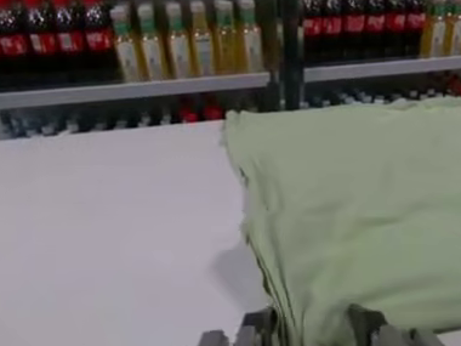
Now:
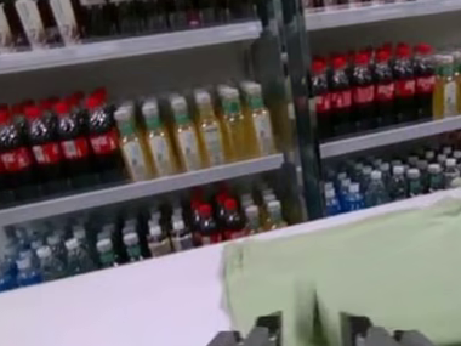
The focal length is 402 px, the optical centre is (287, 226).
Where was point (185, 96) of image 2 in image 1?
[180, 2]
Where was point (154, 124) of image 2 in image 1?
[148, 27]
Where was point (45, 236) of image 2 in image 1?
[40, 126]
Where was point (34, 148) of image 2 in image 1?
[32, 36]
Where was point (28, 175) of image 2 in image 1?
[25, 62]
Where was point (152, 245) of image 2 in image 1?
hidden
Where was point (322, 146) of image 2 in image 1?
[307, 70]
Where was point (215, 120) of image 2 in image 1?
[207, 31]
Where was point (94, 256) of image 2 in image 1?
hidden
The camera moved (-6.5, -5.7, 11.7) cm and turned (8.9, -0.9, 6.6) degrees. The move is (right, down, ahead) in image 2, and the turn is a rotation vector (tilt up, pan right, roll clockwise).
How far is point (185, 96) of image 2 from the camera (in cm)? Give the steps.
Same point in image 1: (180, 2)
Lens distortion: small
Without the rotation = (180, 2) rotated by (-8.9, 0.9, -6.6) degrees = (174, 91)
Parallax in x = 174 - 185 = -11 px
Pixels from centre = 174 - 287 = -113 px
Depth = (focal length × move right - pixels from centre × move ahead) / parallax = (402 × (-6.5) - (-113) × 11.7) / (-11) = (-2613 - (-1322.1)) / (-11) = -1290.9 / (-11) = 117.4 cm
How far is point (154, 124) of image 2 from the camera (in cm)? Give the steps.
Same point in image 1: (148, 27)
Lens distortion: small
Without the rotation = (148, 27) rotated by (-8.9, 0.9, -6.6) degrees = (146, 116)
Parallax in x = 146 - 154 = -8 px, too small to triangulate
Depth ≈ 107.5 cm
